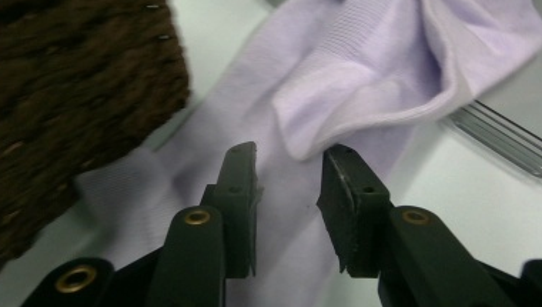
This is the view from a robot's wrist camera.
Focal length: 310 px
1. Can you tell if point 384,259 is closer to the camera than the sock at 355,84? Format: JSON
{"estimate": true}
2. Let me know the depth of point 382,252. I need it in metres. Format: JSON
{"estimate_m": 0.074}
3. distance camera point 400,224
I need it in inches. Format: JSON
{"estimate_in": 2.6}
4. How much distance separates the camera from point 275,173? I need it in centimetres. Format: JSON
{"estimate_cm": 10.1}
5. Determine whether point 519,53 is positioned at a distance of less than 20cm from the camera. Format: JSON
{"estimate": true}
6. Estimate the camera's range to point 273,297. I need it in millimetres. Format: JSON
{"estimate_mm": 106}
